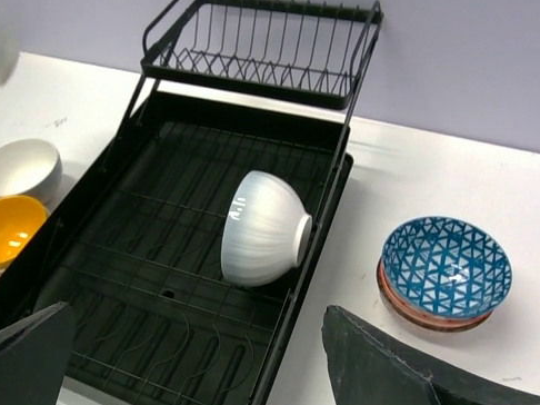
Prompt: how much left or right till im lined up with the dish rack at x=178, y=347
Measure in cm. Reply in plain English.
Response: Best guess: 3.1 cm to the left.

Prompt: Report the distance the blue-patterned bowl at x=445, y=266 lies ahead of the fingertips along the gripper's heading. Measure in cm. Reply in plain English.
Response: Still 21.9 cm.

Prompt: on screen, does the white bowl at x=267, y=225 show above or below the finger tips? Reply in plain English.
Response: The white bowl at x=267, y=225 appears above the finger tips in the picture.

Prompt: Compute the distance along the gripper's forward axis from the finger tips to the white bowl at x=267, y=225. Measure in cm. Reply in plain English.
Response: Around 20.2 cm to go.

